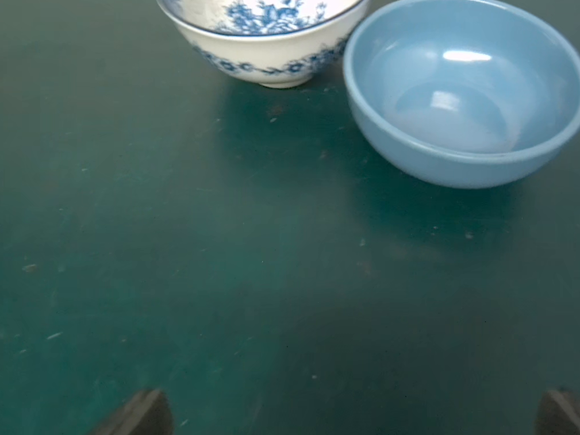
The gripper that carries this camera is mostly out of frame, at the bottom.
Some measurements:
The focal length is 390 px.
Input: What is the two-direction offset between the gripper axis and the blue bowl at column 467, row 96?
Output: Right by 71mm, up by 32mm.
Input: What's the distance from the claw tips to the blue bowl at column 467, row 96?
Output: About 189mm.
